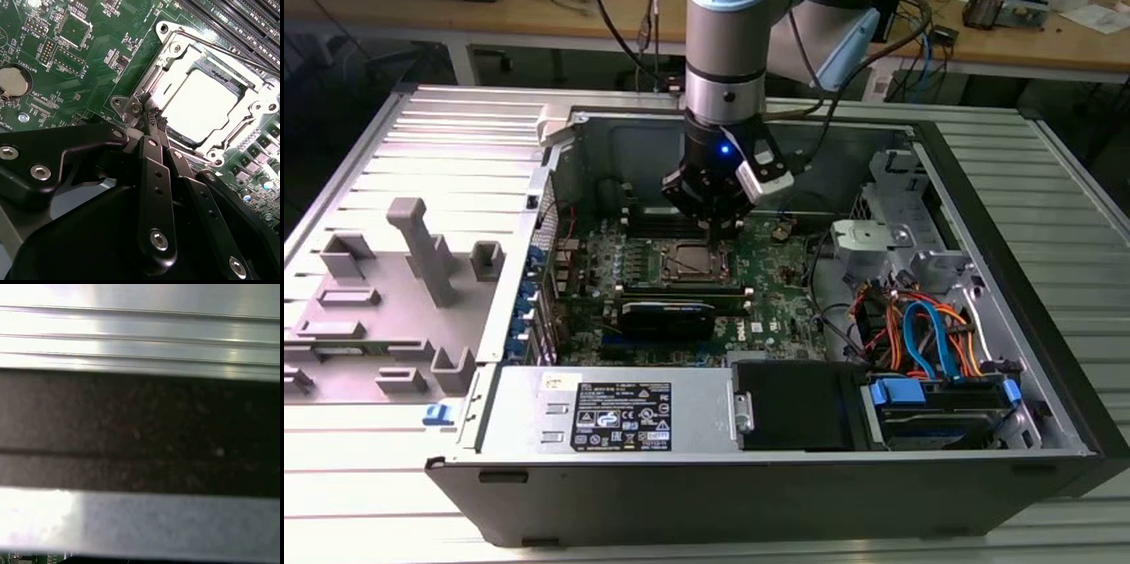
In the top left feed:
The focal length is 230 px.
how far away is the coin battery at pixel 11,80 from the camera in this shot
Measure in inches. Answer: 5.8 inches.
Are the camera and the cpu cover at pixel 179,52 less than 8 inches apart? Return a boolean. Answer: True
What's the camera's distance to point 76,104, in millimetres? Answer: 162 millimetres.
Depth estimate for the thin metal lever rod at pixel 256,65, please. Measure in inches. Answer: 5.8 inches.
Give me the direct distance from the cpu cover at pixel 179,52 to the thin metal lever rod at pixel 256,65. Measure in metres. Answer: 0.051 metres.
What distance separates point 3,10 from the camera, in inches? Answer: 5.2 inches.
